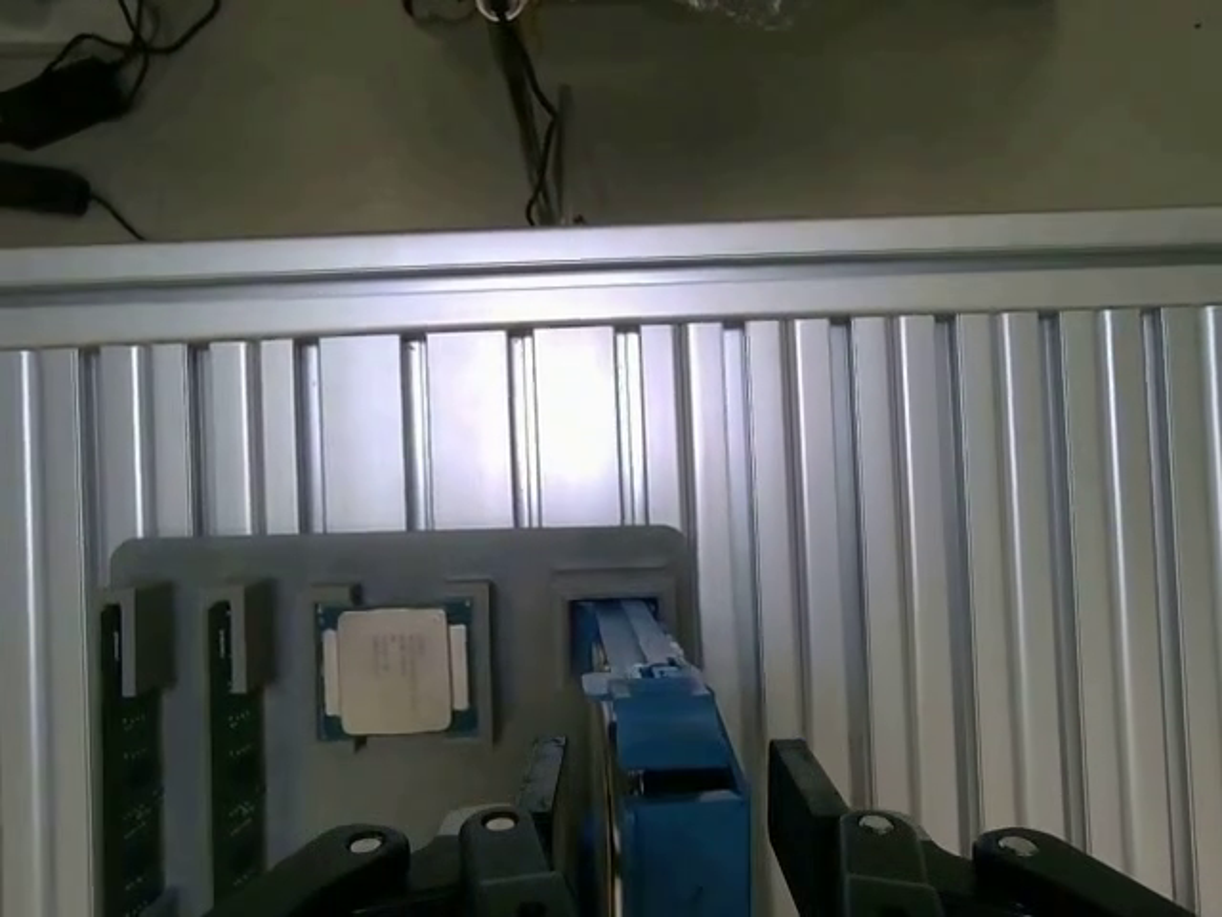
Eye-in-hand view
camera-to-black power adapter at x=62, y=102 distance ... 110.2cm.
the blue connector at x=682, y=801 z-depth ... 11.5cm.
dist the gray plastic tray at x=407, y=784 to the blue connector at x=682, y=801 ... 18.1cm.
